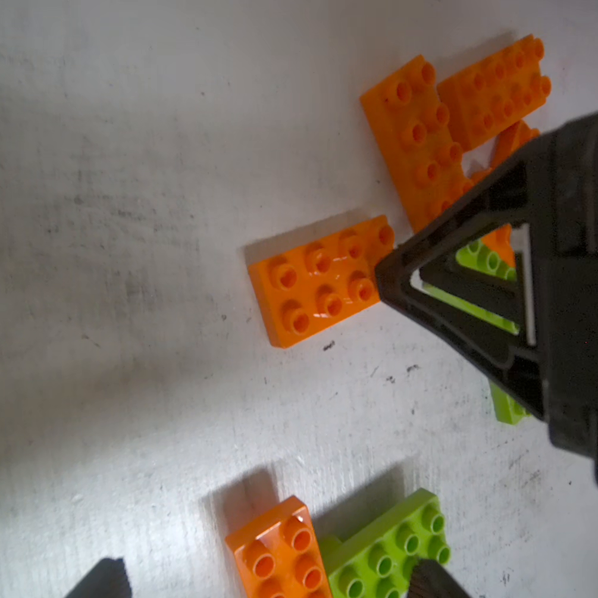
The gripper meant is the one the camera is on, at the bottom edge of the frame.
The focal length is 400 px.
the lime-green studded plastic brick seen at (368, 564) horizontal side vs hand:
right
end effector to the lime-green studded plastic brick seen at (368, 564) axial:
4.8 cm
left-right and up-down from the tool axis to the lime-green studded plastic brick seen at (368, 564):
right: 4.1 cm and down: 6.0 cm
